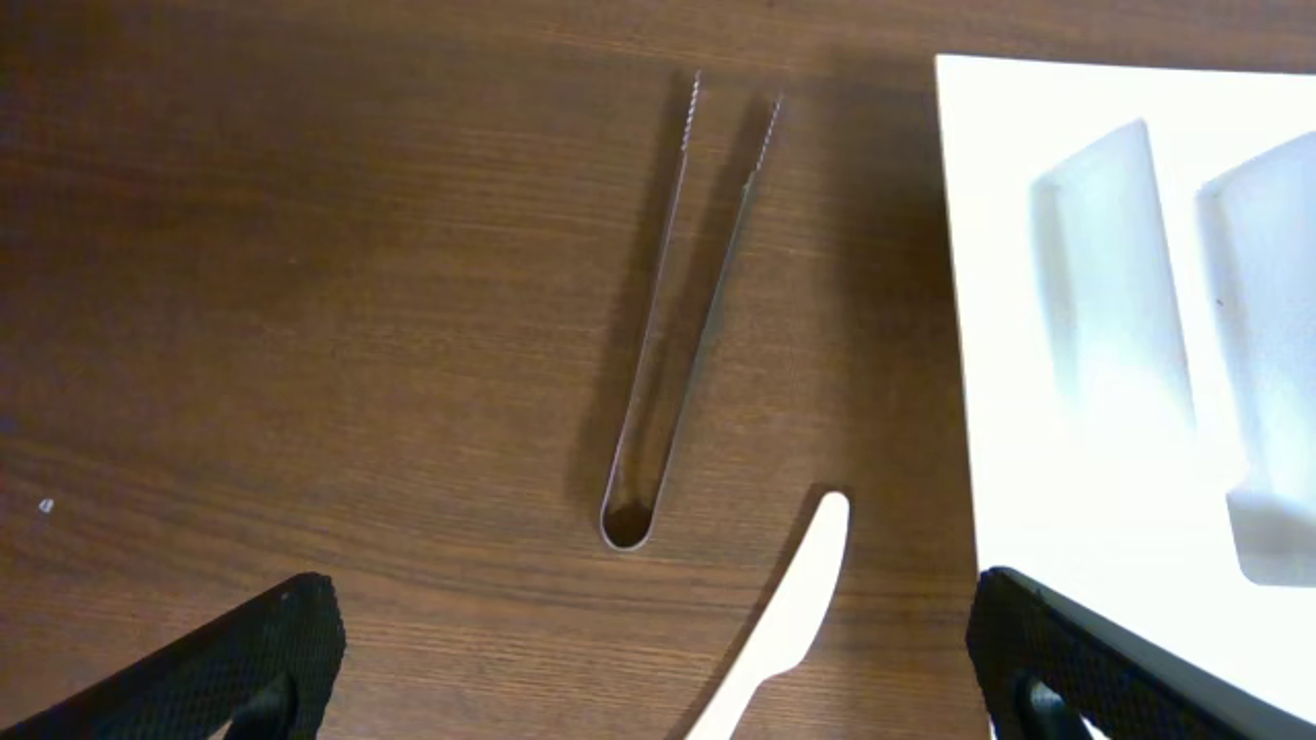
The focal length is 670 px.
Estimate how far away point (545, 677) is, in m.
0.266
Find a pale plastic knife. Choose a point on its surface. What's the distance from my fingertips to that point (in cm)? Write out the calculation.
Where the fingertips would meet: pixel (653, 608), depth ≈ 9.5 cm
Pale plastic knife: pixel (788, 625), depth ≈ 27.2 cm
Ahead = object depth − fingertip depth = 27.2 − 9.5 = 17.7 cm
Right of the fingertips ≈ 5.3 cm
Down from the fingertips ≈ 7.0 cm
Straight-line distance = √(ahead² + right² + down²) = √(17.7² + 5.3² + 7.0²) = 19.8 cm
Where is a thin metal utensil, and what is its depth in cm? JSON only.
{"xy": [710, 329], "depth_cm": 30.6}
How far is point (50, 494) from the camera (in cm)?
27.7
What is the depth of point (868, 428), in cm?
29.7
